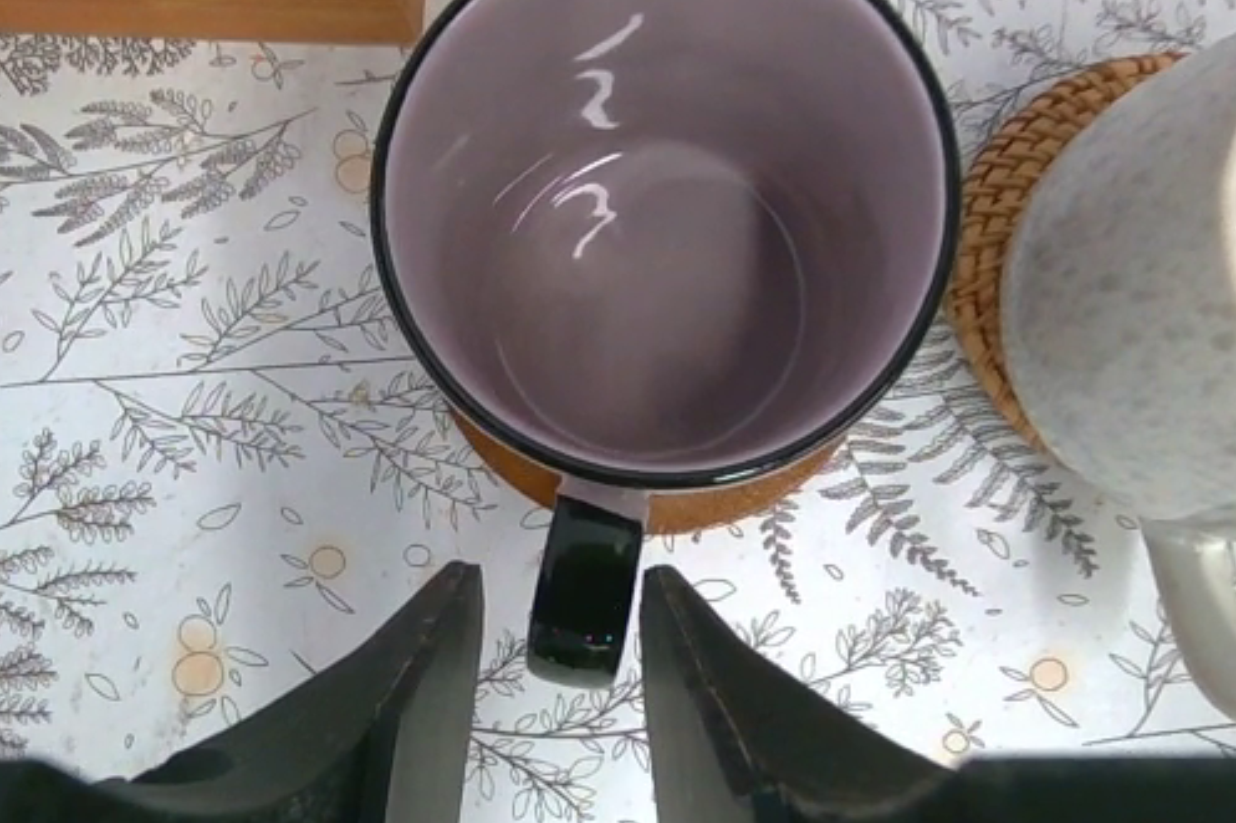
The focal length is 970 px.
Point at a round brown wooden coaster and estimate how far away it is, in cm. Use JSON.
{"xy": [677, 510], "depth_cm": 22.5}
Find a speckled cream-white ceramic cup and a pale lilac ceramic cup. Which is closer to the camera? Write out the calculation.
Speckled cream-white ceramic cup: pixel (1185, 324), depth: about 15.1 cm
Pale lilac ceramic cup: pixel (665, 190), depth: about 19.8 cm
Compare the depths: 15.1 < 19.8
Closer: speckled cream-white ceramic cup
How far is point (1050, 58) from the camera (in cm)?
23.8
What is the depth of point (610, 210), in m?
0.199
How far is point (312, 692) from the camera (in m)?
0.095
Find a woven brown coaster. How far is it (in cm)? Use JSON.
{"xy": [1003, 177], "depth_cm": 23.1}
